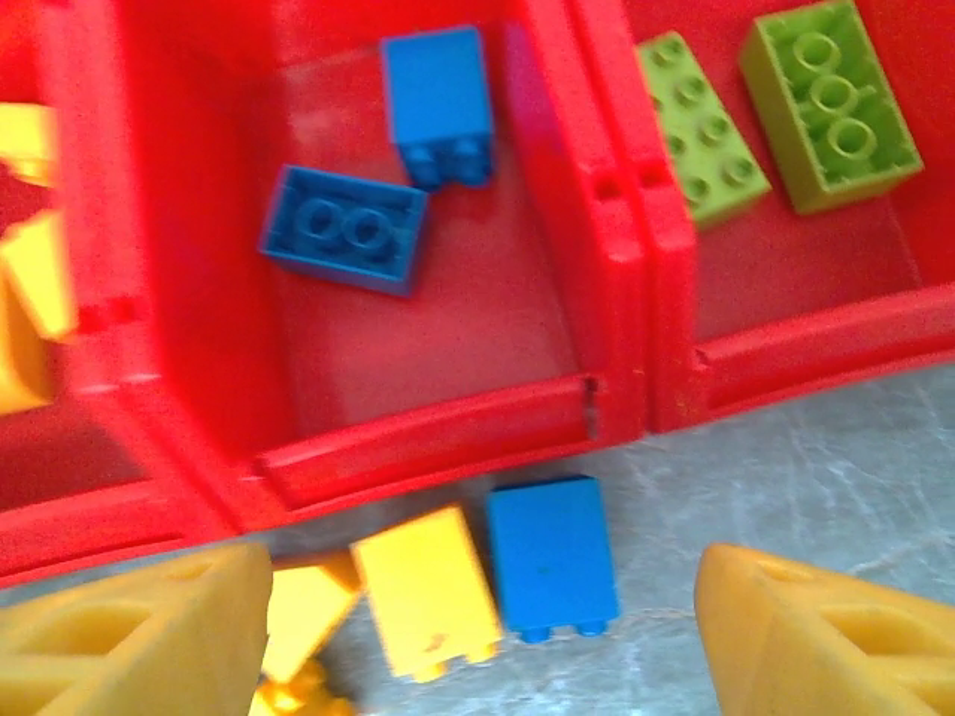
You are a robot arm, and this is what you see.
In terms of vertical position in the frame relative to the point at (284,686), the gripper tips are further up.
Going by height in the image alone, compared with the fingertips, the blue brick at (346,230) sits higher.
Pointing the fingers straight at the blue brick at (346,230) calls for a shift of 4.5 cm to the left and 2.5 cm up.
